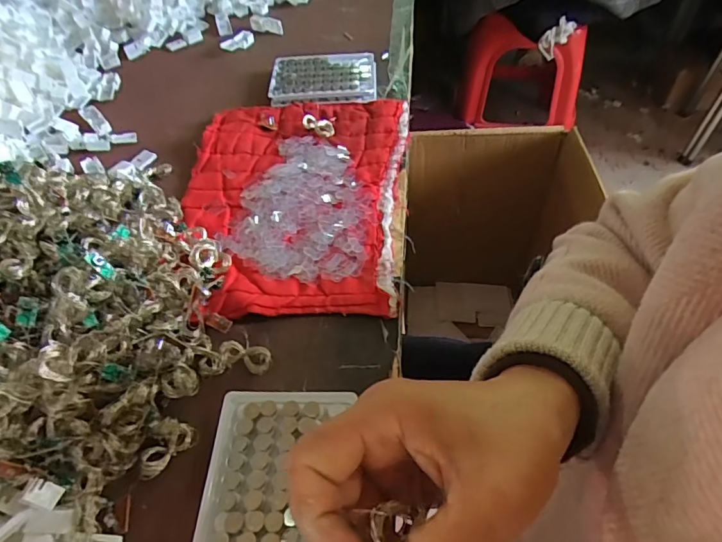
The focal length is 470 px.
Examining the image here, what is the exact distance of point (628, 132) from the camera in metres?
1.65

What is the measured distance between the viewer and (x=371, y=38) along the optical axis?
0.75 metres

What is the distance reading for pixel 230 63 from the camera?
67.0 centimetres

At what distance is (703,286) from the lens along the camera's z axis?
20.0 centimetres

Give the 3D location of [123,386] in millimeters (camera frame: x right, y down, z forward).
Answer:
(-157, 76, 313)

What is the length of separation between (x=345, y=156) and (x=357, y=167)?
0.91 inches

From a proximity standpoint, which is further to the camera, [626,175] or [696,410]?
[626,175]

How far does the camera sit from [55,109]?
0.60 m

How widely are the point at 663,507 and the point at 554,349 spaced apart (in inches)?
2.88

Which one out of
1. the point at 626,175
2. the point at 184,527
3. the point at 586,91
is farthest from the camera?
the point at 586,91

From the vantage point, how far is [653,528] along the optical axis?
0.19m

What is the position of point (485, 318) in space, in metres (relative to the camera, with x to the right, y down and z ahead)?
(0.313, 0.118, 1.189)

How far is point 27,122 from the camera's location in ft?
1.84

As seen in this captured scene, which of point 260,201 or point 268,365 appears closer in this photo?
point 268,365

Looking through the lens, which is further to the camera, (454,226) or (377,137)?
(454,226)

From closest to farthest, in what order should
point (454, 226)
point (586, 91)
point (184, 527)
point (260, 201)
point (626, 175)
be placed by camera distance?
point (184, 527) < point (260, 201) < point (454, 226) < point (626, 175) < point (586, 91)

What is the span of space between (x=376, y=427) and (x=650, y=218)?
22.8 cm

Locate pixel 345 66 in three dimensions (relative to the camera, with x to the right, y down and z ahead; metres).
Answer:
(-0.020, -0.264, 0.612)

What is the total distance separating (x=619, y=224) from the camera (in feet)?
1.05

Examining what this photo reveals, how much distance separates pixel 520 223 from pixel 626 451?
956 millimetres

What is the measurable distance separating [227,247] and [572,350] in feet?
1.03

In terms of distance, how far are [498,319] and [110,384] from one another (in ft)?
3.32

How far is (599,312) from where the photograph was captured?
0.870 ft
